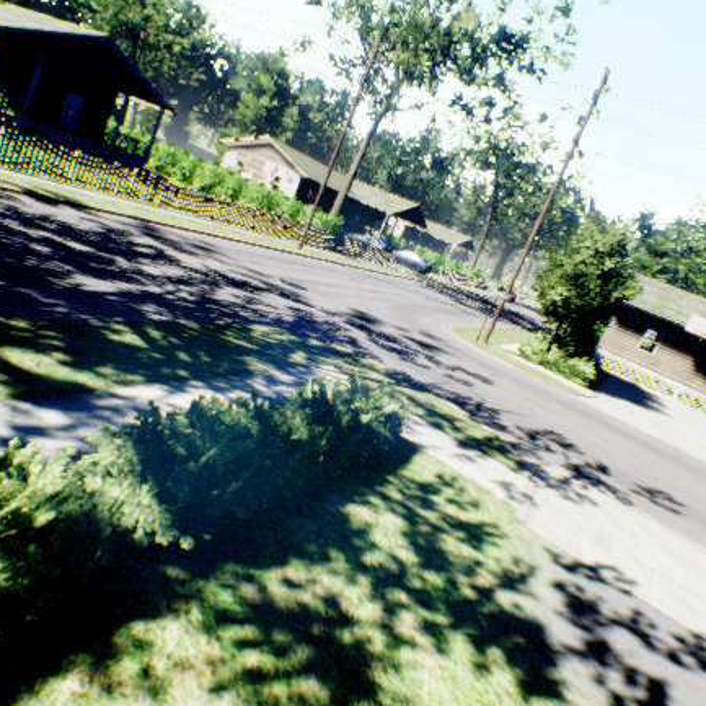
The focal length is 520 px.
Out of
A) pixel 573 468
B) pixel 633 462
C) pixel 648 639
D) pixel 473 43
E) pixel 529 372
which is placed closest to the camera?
pixel 648 639

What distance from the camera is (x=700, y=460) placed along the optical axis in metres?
16.8

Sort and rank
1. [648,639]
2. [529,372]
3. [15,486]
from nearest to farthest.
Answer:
[15,486], [648,639], [529,372]

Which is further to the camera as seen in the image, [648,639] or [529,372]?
[529,372]

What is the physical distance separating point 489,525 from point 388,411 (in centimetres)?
202

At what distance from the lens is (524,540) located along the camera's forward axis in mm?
7083

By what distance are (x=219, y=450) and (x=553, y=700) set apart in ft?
11.6

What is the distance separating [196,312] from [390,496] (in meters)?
6.13

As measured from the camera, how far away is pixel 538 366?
2219cm

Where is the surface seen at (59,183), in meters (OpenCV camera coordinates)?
(-10.32, -6.04, 18.36)

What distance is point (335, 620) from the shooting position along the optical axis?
178 inches

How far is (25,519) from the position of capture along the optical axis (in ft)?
10.9

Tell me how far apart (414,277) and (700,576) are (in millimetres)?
35238

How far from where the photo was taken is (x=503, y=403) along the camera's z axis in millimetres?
13722

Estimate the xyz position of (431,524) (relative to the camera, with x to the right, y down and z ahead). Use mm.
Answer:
(969, 2060, 6546)

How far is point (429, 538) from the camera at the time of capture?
6221mm

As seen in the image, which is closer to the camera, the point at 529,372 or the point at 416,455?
the point at 416,455

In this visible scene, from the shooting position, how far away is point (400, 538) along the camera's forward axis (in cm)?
599

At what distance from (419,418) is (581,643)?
15.5 ft

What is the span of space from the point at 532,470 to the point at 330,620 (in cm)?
617

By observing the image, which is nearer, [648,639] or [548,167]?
[648,639]

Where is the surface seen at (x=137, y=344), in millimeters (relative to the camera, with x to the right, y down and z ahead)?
(-3174, -151, 7889)

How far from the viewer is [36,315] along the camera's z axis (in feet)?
25.5
